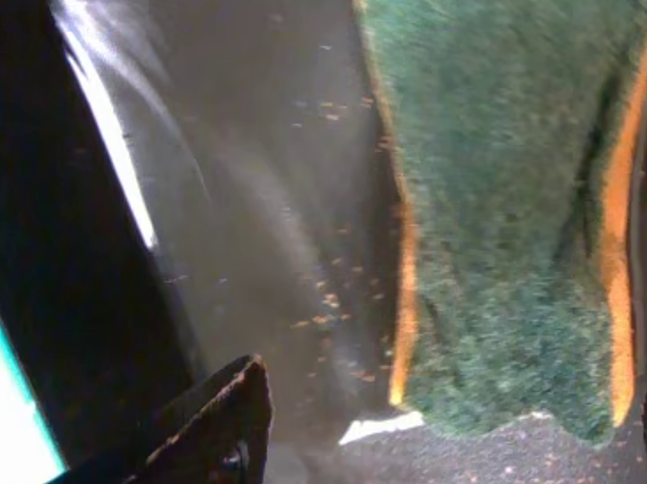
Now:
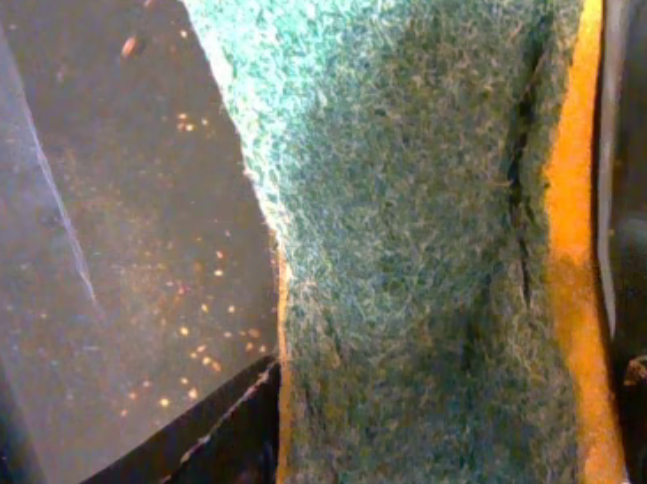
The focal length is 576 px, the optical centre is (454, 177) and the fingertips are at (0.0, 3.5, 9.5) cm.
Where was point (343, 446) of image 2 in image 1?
[460, 345]
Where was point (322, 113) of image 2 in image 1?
[466, 133]
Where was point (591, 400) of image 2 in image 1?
[621, 325]
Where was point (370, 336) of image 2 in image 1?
[486, 276]
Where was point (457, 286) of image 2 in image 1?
[544, 246]
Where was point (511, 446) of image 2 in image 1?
[568, 351]
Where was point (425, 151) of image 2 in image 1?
[533, 162]
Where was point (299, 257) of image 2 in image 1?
[434, 221]
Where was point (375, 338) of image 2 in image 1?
[489, 278]
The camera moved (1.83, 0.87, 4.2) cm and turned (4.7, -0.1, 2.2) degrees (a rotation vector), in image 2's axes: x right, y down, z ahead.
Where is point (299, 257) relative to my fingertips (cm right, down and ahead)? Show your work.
Match in image 1: (434, 221)
Lens distortion: small
Corrected for the turn = (434, 221) rotated by (-4.7, 0.1, -2.2) degrees = (437, 270)
Disparity in x = 437 - 299 = 138 px
Pixels from centre = 437 - 454 = -17 px
Depth = (focal length × move right - pixels from centre × move ahead) / disparity = (576 × 1.83 - (-17) × 4.2) / 138 = (1054.08 - (-71.4)) / 138 = 1125.48 / 138 = 8.2 cm
Right of the camera = (x - centre x) × depth / focal length = (299 - 454) × 8.2 / 576 = -2.2 cm
Down from the camera = (y - centre y) × depth / focal length = (257 - 177) × 8.2 / 576 = 1.1 cm
From the fingertips = (right, down, depth) - fingertips = (-2.2, 1.1, 8.2) - (0.0, 3.5, 9.5) = (-2.2, -2.4, -1.3) cm
Between the fingers? no
